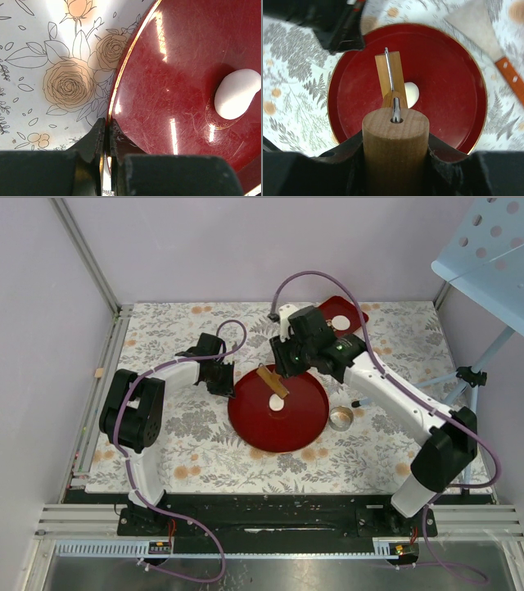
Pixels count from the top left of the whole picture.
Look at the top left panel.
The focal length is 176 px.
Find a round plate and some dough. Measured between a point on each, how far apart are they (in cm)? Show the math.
Round plate: at (180, 61), depth ≈ 14.6 cm
Dough: at (238, 94), depth ≈ 15.7 cm
Offset in the image plane ≈ 6.4 cm
Depth offset = 15.7 - 14.6 = 1.1 cm
Straight-line distance = √(offset in the image plane² + depth offset²) = √(6.4² + 1.1²) = 6.5 cm
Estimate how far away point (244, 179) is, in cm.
22.7
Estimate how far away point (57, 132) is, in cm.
14.4
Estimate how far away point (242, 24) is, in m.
0.151
